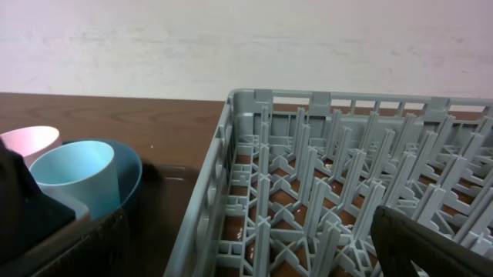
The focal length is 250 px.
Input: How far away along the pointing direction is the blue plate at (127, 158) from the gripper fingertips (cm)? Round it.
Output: around 22 cm
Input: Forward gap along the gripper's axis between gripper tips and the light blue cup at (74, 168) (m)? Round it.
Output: around 0.17 m
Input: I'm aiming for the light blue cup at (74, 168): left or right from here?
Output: left
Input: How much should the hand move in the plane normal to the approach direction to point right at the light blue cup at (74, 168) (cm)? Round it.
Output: 19 cm left, then 8 cm down
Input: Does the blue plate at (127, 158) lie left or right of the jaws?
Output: left
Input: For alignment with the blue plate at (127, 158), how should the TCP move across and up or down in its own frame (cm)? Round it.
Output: 16 cm left, then 10 cm down
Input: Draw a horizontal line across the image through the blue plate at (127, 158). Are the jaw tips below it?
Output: yes
